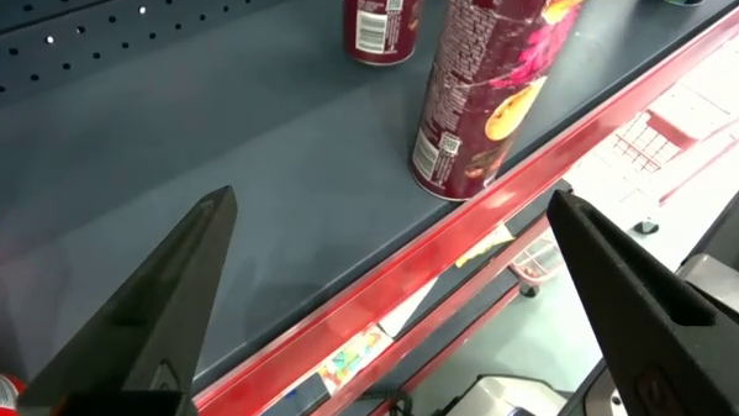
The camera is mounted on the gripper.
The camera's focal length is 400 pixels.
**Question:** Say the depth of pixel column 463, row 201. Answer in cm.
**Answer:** 30.2 cm

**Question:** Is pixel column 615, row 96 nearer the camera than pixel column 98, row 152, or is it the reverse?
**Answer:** Pixel column 98, row 152

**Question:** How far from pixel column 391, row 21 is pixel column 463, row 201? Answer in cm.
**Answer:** 15.4 cm

